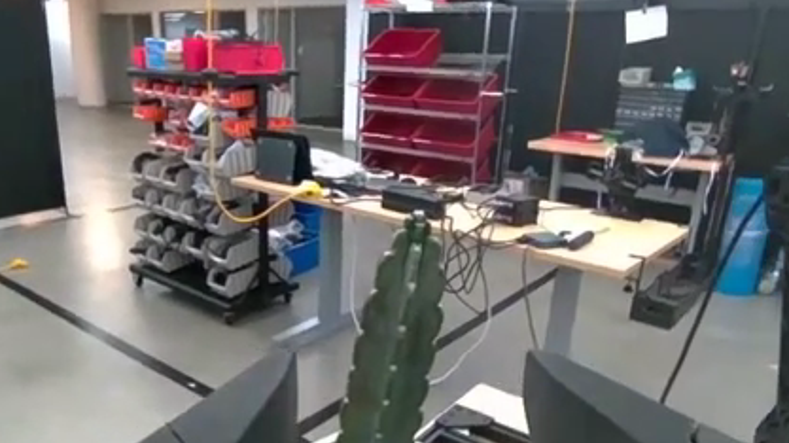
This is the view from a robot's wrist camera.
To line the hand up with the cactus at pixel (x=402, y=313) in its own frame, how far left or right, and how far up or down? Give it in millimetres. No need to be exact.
20 right; 124 down
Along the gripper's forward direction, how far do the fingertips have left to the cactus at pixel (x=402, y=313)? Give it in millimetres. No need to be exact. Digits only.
317
